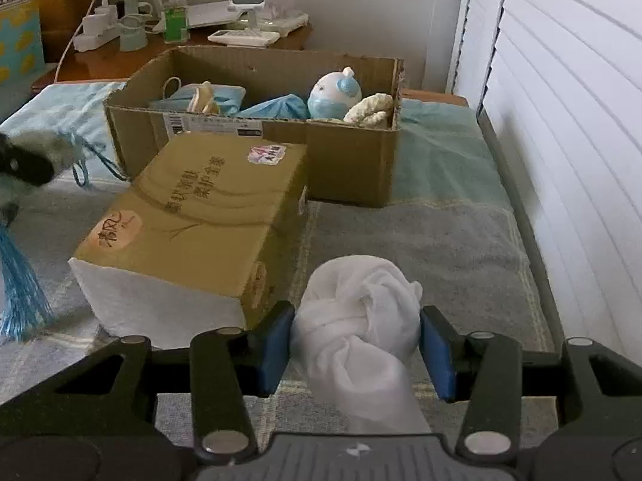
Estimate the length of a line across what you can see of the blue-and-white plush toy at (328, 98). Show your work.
Physical span: about 4.7 cm
Edges: (307, 105), (360, 88)
Span in the image = sqrt((360 - 307)^2 + (105 - 88)^2) = 56 px
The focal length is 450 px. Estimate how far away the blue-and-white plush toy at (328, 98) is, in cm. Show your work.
Distance = focal length * physical span / span in the image = 450 * 4.7 / 56 = 37.8 cm
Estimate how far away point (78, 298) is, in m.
0.235
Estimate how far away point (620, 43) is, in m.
0.207
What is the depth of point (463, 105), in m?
0.487
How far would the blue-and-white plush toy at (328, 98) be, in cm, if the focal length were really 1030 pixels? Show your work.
Distance = focal length * physical span / span in the image = 1030 * 4.7 / 56 = 86.4 cm
